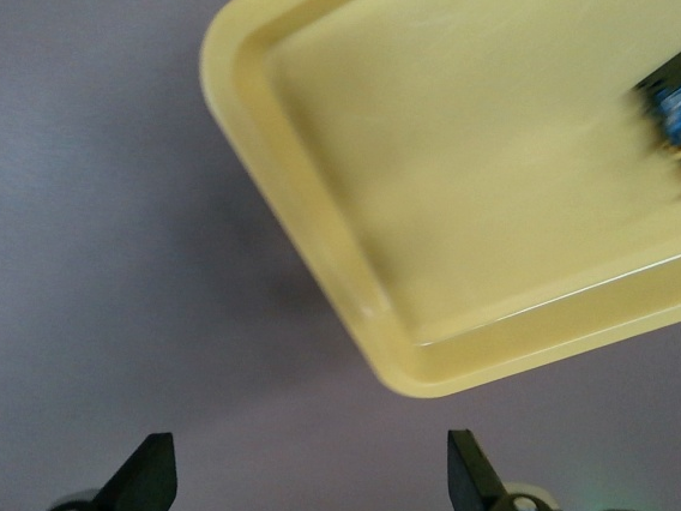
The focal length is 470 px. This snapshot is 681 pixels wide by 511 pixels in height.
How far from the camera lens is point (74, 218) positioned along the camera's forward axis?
28.3 centimetres

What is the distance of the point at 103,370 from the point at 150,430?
0.072m

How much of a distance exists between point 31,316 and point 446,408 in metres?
0.313

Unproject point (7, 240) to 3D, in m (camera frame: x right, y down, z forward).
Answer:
(-0.211, -0.009, 0.293)

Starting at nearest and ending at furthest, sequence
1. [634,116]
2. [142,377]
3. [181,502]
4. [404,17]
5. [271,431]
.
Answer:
[404,17]
[634,116]
[142,377]
[271,431]
[181,502]

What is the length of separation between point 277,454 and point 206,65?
315 mm

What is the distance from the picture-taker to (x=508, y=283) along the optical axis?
301 mm

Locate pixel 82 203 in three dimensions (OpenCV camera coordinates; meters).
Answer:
(-0.155, -0.031, 0.278)

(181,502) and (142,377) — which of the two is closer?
(142,377)

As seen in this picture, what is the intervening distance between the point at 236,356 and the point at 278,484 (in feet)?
0.516

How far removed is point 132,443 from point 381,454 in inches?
8.45

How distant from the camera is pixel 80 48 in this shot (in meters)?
0.234

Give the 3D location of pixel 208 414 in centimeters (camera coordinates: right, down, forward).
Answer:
(-10.7, 12.9, 37.1)

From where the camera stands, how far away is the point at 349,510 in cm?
43.6

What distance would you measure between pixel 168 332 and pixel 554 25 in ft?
0.977

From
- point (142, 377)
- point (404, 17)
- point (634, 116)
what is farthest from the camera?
point (142, 377)

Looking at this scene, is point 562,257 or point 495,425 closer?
point 562,257

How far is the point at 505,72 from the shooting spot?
0.235 metres

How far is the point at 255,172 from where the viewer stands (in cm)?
24.1

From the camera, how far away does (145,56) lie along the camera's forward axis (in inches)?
9.26

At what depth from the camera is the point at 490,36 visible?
8.94 inches

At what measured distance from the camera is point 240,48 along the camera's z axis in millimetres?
215

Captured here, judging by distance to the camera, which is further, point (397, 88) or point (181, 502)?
point (181, 502)
